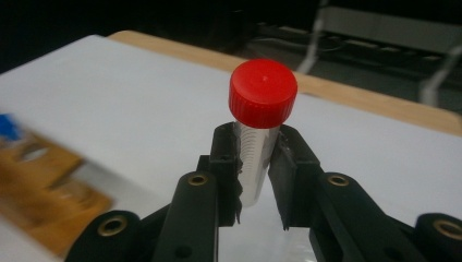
The real width of the red cap is roughly 0.016 metres.
